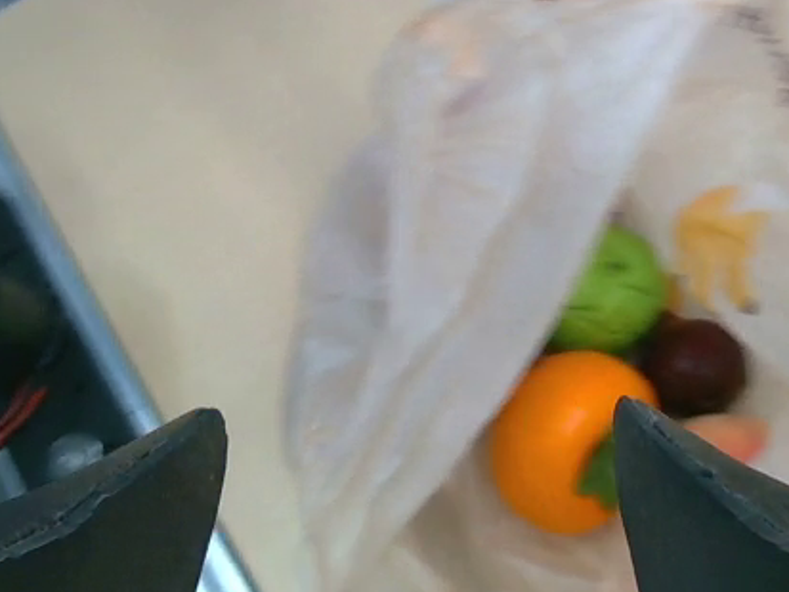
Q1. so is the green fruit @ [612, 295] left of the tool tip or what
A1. No

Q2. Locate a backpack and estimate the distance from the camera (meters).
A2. I don't see a backpack.

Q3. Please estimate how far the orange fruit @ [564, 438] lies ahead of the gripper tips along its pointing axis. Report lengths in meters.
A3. Around 0.088 m forward.

